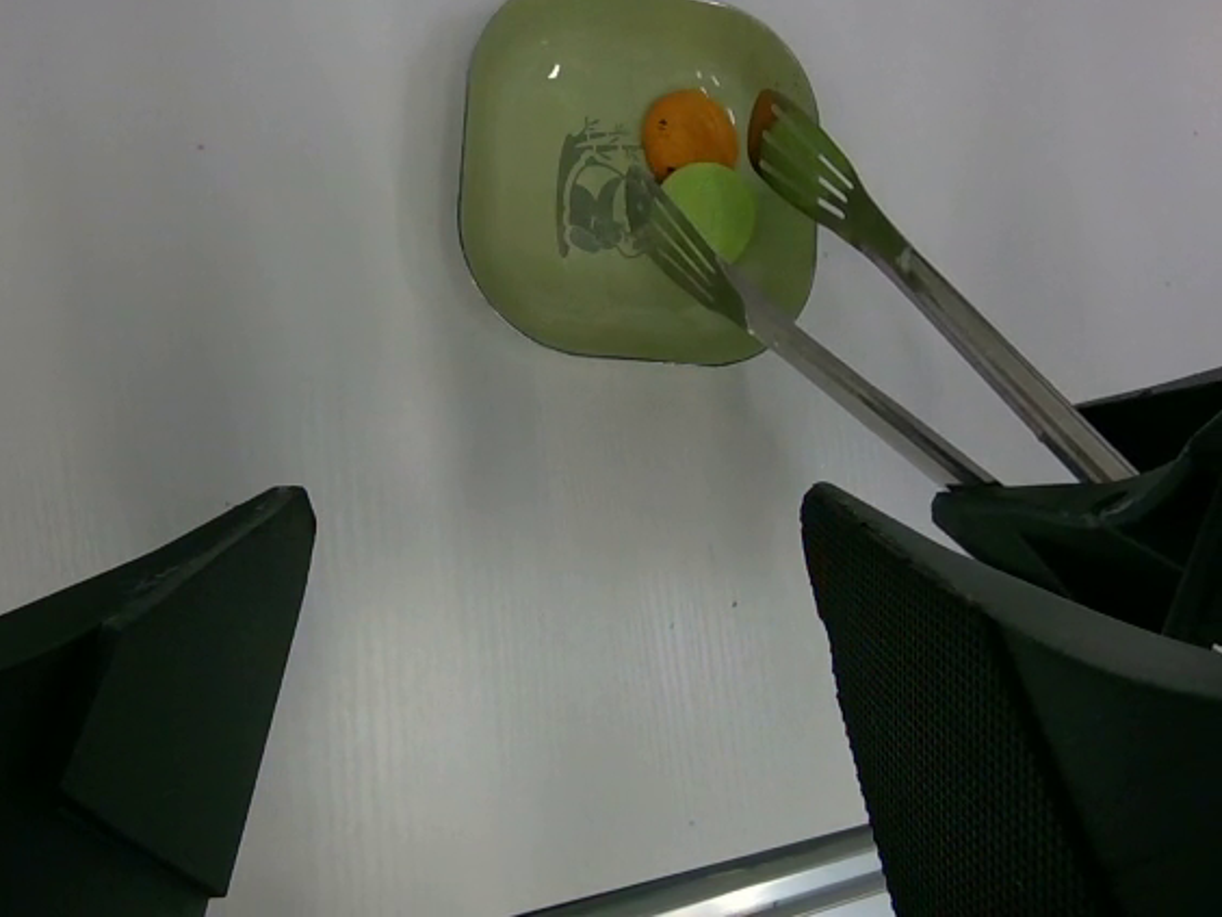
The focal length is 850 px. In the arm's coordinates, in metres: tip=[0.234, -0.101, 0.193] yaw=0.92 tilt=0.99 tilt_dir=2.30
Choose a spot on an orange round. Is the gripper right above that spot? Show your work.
Orange round: at (690, 131)
Spot straight below the gripper: (423, 492)
Offset right in the image ≈ 0.104 m
Offset up in the image ≈ 0.146 m
Image right, in the arm's axes = (cos(yaw), sin(yaw)) = (cos(0.92), sin(0.92)) = (0.606, 0.796)
Image up, in the arm's axes = (-sin(yaw), cos(yaw)) = (-0.796, 0.606)
Move = offset right · image right + offset up · image up = 0.104 · (0.606, 0.796) + 0.146 · (-0.796, 0.606) = (-0.053, 0.171) m
Goal = tip + move = (0.234, -0.101) + (-0.053, 0.171) = (0.181, 0.070) m
Distance to move = √((-0.053)² + 0.171²) = 0.179 m
Lined up (within 0.02 m)? 0.179 ≥ 0.02, so no
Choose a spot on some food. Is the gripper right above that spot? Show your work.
Food: at (713, 196)
Spot straight below the gripper: (423, 492)
Offset right in the image ≈ 0.111 m
Offset up in the image ≈ 0.117 m
Image right, in the arm's axes = (cos(yaw), sin(yaw)) = (cos(0.92), sin(0.92)) = (0.606, 0.796)
Image up, in the arm's axes = (-sin(yaw), cos(yaw)) = (-0.796, 0.606)
Move = offset right · image right + offset up · image up = 0.111 · (0.606, 0.796) + 0.117 · (-0.796, 0.606) = (-0.026, 0.159) m
Goal = tip + move = (0.234, -0.101) + (-0.026, 0.159) = (0.208, 0.058) m
Distance to move = √((-0.026)² + 0.159²) = 0.161 m
Lined up (within 0.02 m)? 0.161 ≥ 0.02, so no
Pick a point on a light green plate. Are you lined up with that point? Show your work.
Light green plate: at (579, 55)
Spot straight below the gripper: (423, 492)
Offset right in the image ≈ 0.057 m
Offset up in the image ≈ 0.171 m
Image right, in the arm's axes = (cos(yaw), sin(yaw)) = (cos(0.92), sin(0.92)) = (0.606, 0.796)
Image up, in the arm's axes = (-sin(yaw), cos(yaw)) = (-0.796, 0.606)
Move = offset right · image right + offset up · image up = 0.057 · (0.606, 0.796) + 0.171 · (-0.796, 0.606) = (-0.102, 0.149) m
Goal = tip + move = (0.234, -0.101) + (-0.102, 0.149) = (0.132, 0.048) m
Distance to move = √((-0.102)² + 0.149²) = 0.181 m
Lined up (within 0.02 m)? 0.181 ≥ 0.02, so no
